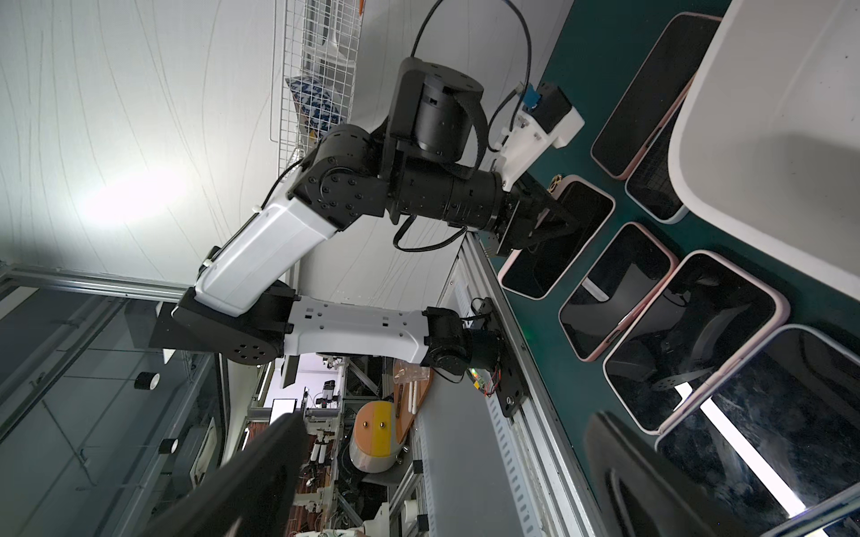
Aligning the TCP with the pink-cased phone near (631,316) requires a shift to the right.
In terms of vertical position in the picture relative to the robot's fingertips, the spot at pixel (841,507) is further down.
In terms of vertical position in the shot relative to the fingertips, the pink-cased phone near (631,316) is further up.
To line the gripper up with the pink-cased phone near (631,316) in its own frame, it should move 19.7 cm to the right and 9.6 cm down.
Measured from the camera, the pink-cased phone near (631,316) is 30.9 cm away.
